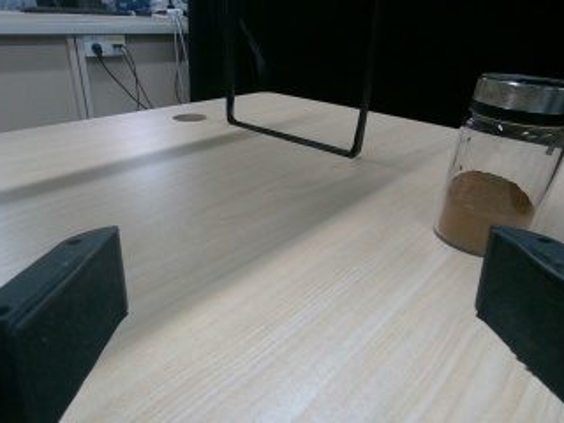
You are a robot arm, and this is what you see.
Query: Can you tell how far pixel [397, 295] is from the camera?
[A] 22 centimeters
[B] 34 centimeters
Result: [A]
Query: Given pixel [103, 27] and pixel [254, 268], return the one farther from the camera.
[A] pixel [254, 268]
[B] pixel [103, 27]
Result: [B]
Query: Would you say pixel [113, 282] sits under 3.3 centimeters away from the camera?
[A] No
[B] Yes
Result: [A]
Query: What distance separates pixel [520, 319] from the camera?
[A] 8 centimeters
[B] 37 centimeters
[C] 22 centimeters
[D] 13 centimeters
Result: [A]
